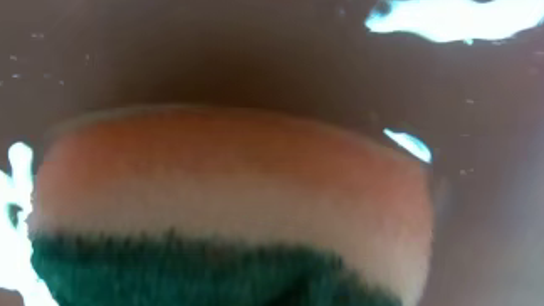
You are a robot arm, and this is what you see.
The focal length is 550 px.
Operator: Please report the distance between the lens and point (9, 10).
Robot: 71 millimeters
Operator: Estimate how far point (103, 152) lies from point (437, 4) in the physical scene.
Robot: 50 millimeters
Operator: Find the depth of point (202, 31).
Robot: 75 millimeters
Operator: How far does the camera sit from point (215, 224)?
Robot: 78 millimeters
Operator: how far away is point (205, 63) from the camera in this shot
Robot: 77 millimeters
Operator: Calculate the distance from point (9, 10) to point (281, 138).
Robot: 41 millimeters
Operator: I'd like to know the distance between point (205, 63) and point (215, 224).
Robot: 23 millimeters
